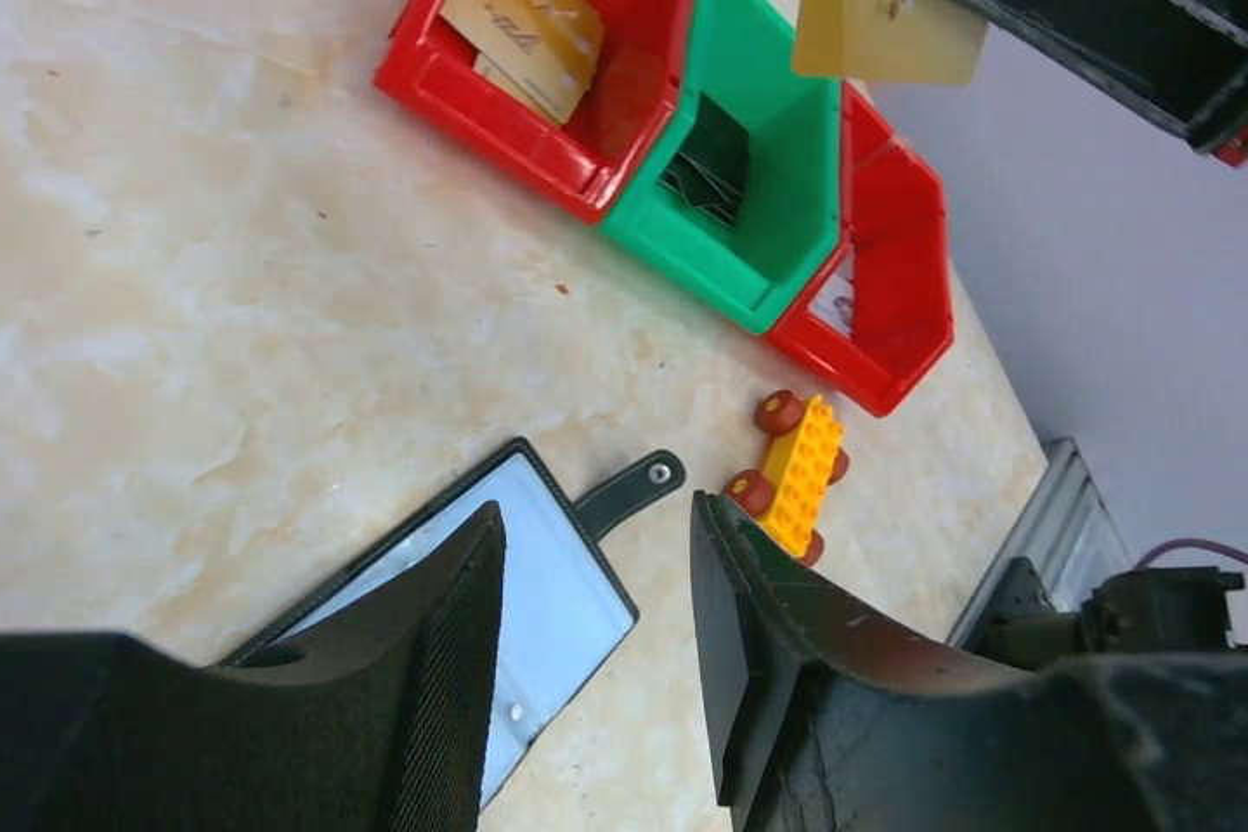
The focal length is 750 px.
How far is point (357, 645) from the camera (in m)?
0.077
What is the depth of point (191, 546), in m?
0.249
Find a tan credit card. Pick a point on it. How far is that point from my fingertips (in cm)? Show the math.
Where the fingertips would meet: pixel (608, 513), depth ≈ 14.9 cm
Tan credit card: pixel (905, 42), depth ≈ 21.8 cm
Ahead = object depth - fingertip depth = 21.8 - 14.9 = 6.9 cm
Right of the fingertips ≈ 8.7 cm
Down from the fingertips ≈ -12.9 cm
Total distance = √(ahead² + right² + down²) = √(6.9² + 8.7² + (-12.9)²) = 17.0 cm
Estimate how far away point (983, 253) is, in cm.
73.9
